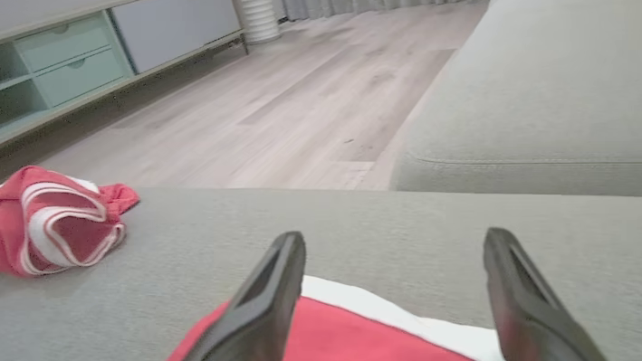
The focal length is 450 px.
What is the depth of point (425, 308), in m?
0.271
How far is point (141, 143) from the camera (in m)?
1.834
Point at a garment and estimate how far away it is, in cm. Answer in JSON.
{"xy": [39, 225], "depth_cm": 35.1}
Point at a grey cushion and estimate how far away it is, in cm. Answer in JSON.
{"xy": [615, 92], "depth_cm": 55.9}
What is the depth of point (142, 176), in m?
1.527
